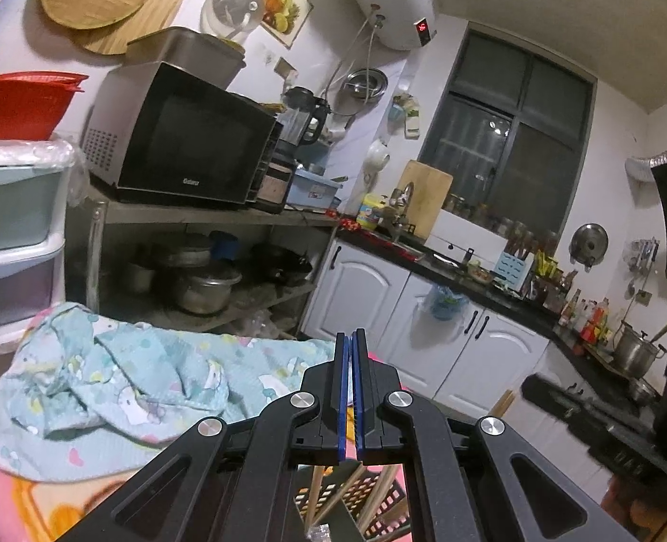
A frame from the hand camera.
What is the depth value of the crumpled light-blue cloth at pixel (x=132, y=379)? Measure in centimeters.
The crumpled light-blue cloth at pixel (x=132, y=379) sits about 32.5 cm away.
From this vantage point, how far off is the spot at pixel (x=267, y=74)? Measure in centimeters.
Roughly 103.3 cm from the viewpoint.
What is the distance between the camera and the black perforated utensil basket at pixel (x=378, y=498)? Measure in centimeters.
24.2 cm from the camera.
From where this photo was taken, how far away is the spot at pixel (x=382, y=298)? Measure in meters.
About 1.442 m.
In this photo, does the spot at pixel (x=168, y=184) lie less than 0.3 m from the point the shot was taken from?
nope
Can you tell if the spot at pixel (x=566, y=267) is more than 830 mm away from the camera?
yep
